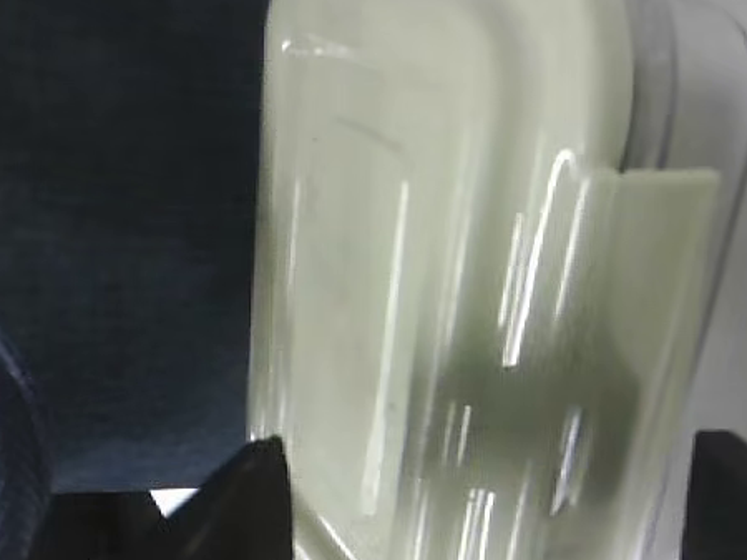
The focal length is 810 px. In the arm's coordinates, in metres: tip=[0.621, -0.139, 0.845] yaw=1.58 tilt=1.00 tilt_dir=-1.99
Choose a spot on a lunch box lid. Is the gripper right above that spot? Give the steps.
Lunch box lid: pixel (458, 364)
Going straight down, the gripper lands at: (519, 479)
Offset right in the picture ≈ -0.009 m
Offset up in the picture ≈ 0.017 m
Picture right, in the arm's axes = (cos(yaw), sin(yaw)) = (cos(1.58), sin(1.58)) = (-0.009, 1.000)
Picture up, in the arm's axes = (-sin(yaw), cos(yaw)) = (-1.000, -0.009)
Move = offset right × picture right + offset up × picture up = -0.009 × (-0.009, 1.000) + 0.017 × (-1.000, -0.009) = (-0.017, -0.009) m
Goal = tip + move = (0.621, -0.139) + (-0.017, -0.009) = (0.604, -0.148) m
Length of the move = √((-0.017)² + (-0.009)²) = 0.019 m
Lined up (within 0.02 m)? 0.019 < 0.02, so yes
